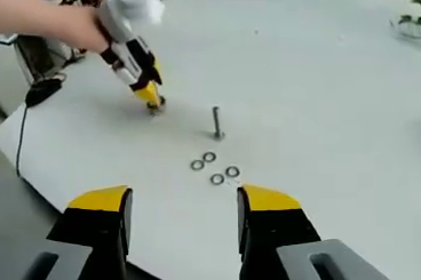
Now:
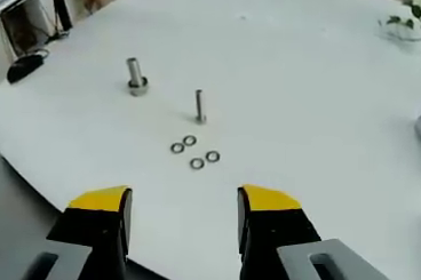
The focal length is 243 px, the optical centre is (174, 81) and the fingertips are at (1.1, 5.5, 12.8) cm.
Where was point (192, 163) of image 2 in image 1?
[212, 179]
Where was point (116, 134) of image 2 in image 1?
[135, 153]
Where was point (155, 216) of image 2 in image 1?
[174, 232]
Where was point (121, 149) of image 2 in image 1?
[141, 168]
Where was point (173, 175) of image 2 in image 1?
[192, 192]
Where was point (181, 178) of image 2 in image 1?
[200, 195]
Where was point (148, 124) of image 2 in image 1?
[166, 142]
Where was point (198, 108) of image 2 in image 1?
[216, 124]
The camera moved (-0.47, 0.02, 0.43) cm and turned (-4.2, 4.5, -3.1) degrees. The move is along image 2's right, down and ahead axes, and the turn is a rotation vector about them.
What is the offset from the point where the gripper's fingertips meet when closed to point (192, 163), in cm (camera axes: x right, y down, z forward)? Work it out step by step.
In image 1: (212, 179)
Lens distortion: small
Corrected for the turn = (212, 179) rotated by (4.2, -4.5, 3.1) degrees = (187, 159)
Shift in x = 187 - 192 = -5 px, too small to triangulate
Depth by eye ~ 29.9 cm
Right of the camera ~ 2.4 cm
Down from the camera ~ 10.5 cm
Offset = (right, down, depth) - fingertips = (2.4, 10.5, 29.9) - (1.1, 5.5, 12.8) = (1.3, 5.0, 17.1) cm
Between the fingers? no
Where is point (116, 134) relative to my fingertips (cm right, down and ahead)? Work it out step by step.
In image 1: (135, 153)
Lens distortion: small
Corrected for the turn = (135, 153) rotated by (4.2, -4.5, 3.1) degrees = (113, 132)
Shift in x = 113 - 116 = -3 px, too small to triangulate
Depth by eye ~ 35.2 cm
Right of the camera ~ -8.7 cm
Down from the camera ~ 7.9 cm
Offset = (right, down, depth) - fingertips = (-8.7, 7.9, 35.2) - (1.1, 5.5, 12.8) = (-9.8, 2.4, 22.4) cm
Between the fingers? no
